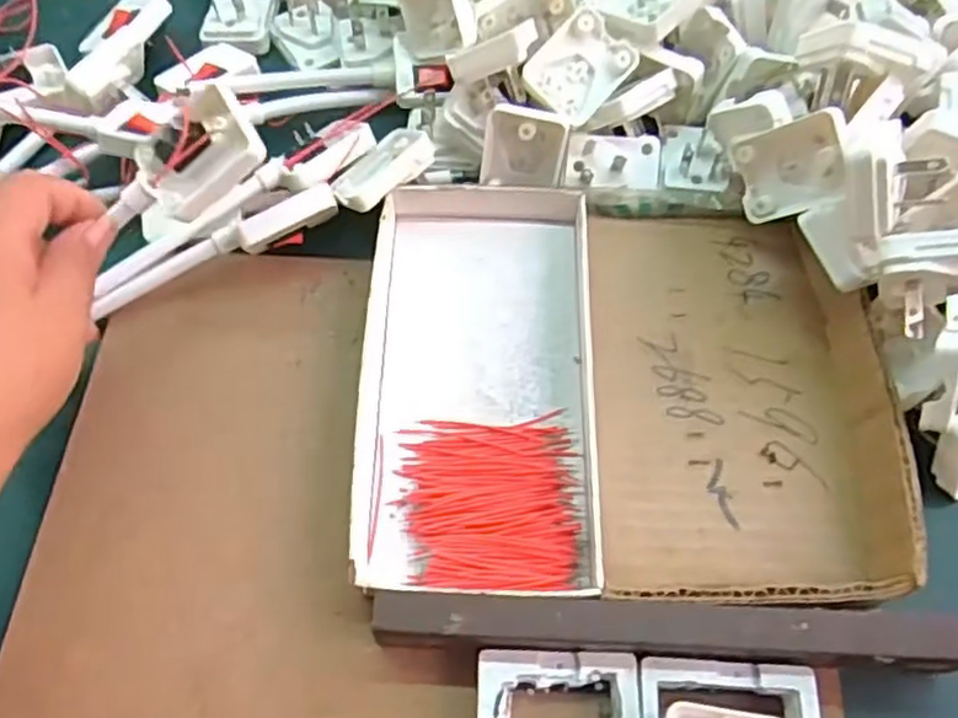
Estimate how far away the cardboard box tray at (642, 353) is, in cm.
32.5
